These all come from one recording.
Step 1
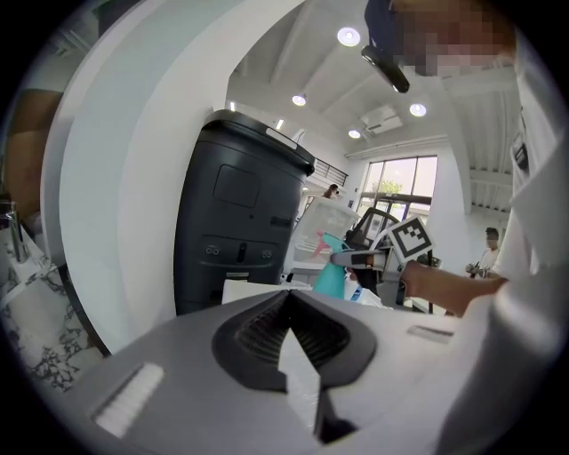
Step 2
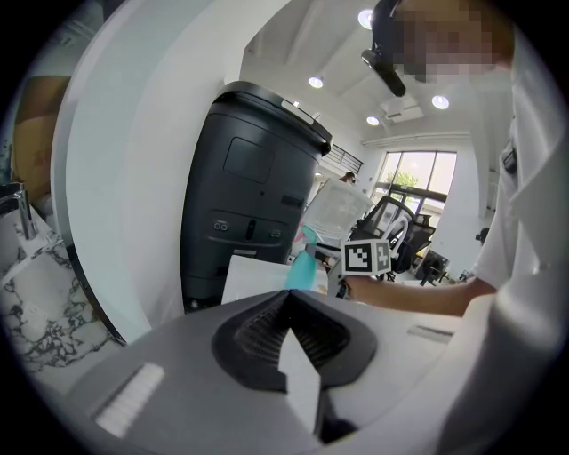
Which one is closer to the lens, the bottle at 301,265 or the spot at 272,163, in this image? the bottle at 301,265
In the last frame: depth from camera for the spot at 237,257 approx. 39.4cm
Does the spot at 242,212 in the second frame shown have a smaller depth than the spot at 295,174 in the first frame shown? yes
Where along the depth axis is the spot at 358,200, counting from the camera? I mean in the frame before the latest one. approx. 589.8cm
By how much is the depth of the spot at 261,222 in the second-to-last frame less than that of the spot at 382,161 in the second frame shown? 445.6cm
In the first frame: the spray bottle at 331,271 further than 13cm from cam yes
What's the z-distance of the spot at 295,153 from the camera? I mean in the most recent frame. approx. 48.6cm
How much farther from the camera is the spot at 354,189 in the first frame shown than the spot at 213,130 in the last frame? 577.3cm
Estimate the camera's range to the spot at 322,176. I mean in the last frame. approx. 585.8cm
